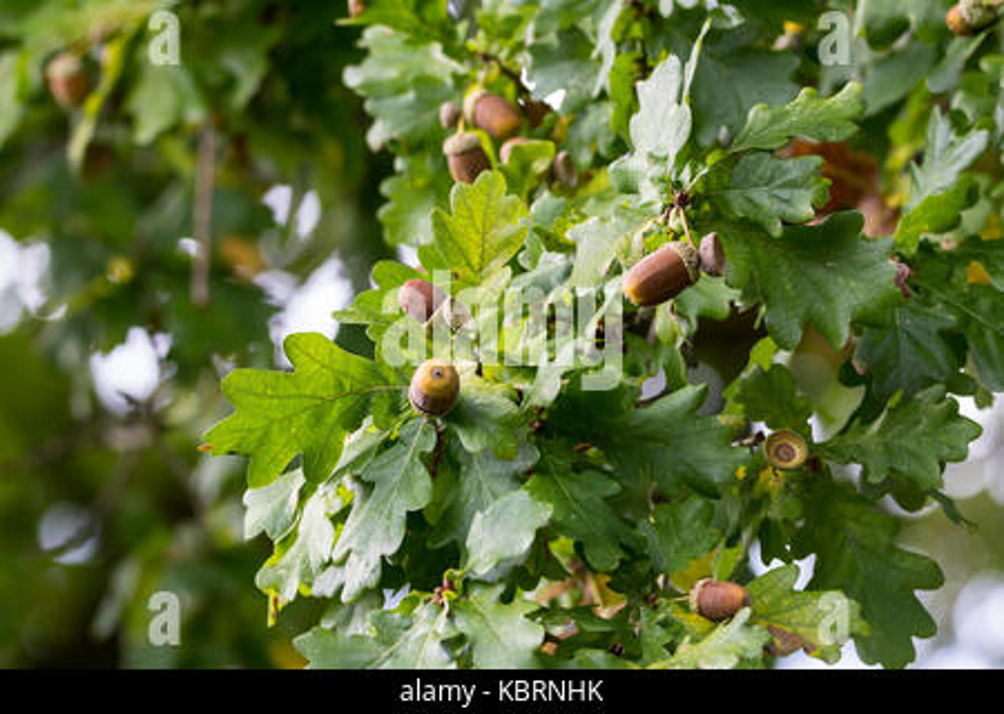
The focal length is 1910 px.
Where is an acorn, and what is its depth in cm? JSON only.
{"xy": [663, 275], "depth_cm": 59.2}
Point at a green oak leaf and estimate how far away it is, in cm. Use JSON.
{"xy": [302, 409], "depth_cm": 61.2}
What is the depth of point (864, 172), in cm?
92.6
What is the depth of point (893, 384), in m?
0.69
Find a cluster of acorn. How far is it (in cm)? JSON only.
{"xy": [498, 130], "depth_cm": 74.1}
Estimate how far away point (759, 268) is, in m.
0.63
